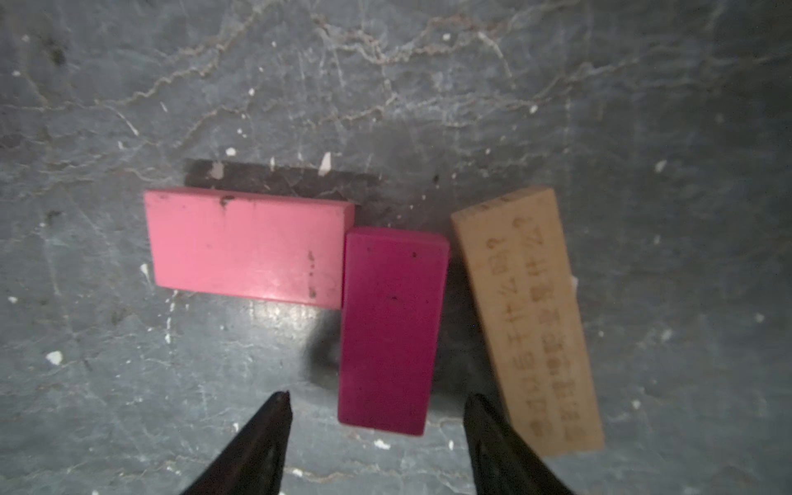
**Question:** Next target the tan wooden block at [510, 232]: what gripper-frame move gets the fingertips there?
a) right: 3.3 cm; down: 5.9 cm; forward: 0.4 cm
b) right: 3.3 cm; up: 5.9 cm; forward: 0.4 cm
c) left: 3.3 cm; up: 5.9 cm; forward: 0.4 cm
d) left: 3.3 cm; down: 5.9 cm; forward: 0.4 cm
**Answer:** b) right: 3.3 cm; up: 5.9 cm; forward: 0.4 cm

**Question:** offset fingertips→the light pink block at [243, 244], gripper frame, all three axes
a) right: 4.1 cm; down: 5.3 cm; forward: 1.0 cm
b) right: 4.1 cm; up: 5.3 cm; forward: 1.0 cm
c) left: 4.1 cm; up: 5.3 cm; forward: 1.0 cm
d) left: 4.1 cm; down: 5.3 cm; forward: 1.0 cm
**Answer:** c) left: 4.1 cm; up: 5.3 cm; forward: 1.0 cm

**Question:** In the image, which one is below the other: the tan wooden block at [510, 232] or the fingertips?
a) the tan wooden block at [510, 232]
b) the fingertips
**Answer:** b) the fingertips

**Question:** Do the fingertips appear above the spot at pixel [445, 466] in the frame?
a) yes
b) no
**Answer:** a) yes

